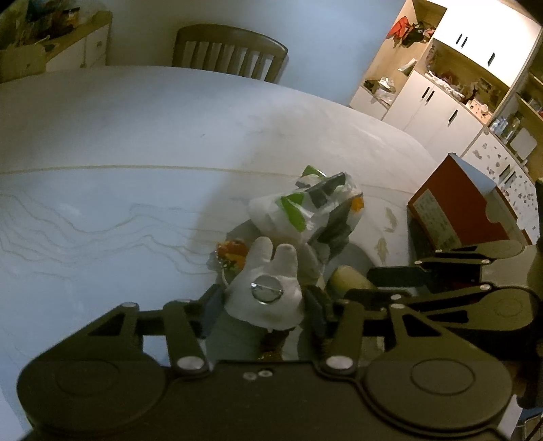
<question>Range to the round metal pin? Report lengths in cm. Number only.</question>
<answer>14.2</answer>
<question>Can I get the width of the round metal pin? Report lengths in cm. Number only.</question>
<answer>1.7</answer>
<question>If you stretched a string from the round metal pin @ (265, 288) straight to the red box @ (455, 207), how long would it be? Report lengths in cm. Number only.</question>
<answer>29.3</answer>
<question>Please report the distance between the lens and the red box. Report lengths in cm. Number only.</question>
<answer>27.1</answer>
